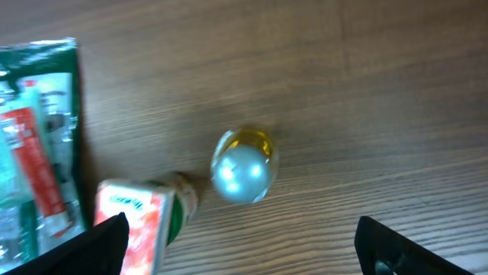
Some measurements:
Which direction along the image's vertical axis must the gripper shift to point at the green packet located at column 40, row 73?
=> up
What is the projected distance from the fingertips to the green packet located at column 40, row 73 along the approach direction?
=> 0.232 meters
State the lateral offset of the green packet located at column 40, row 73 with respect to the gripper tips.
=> 0.249 meters left
